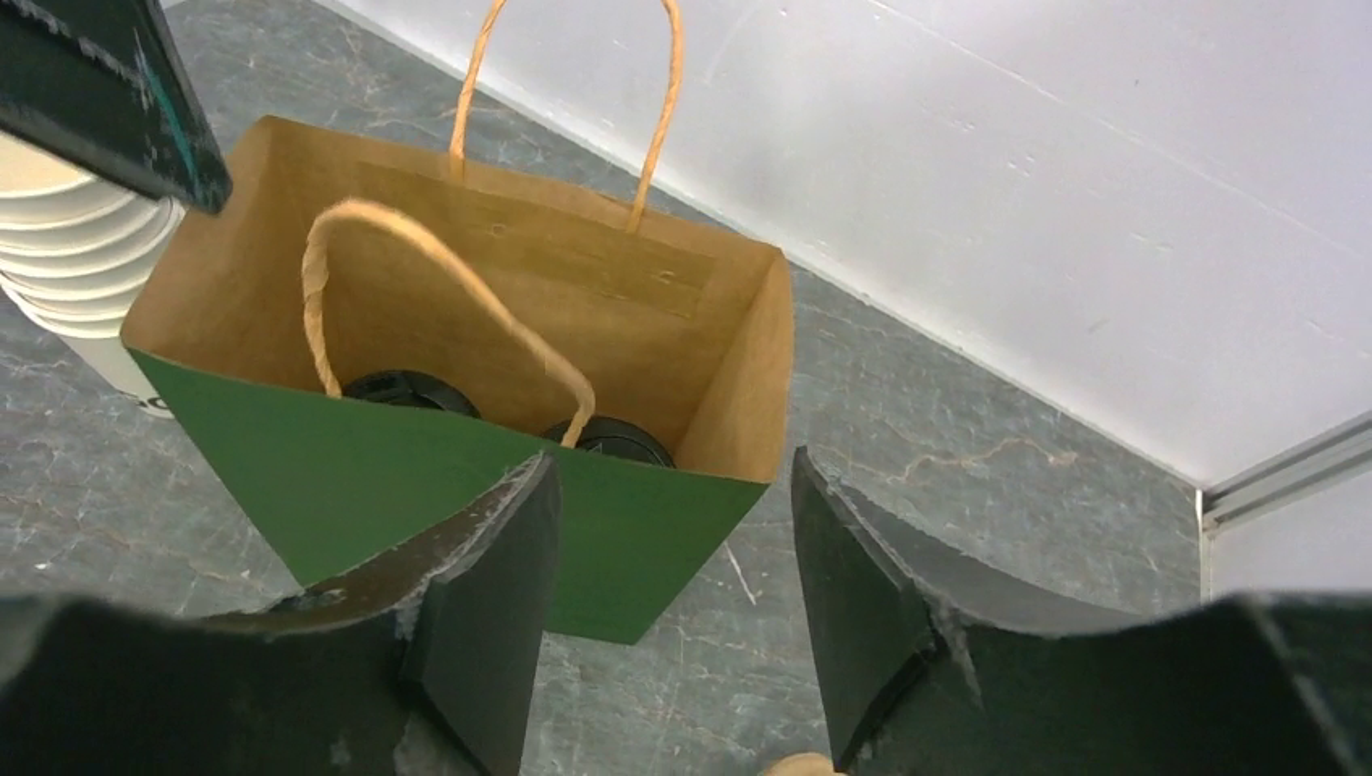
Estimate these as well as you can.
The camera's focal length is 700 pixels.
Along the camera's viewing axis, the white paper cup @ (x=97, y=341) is 37.7 cm out.
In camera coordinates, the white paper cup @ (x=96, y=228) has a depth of 32.1 cm.
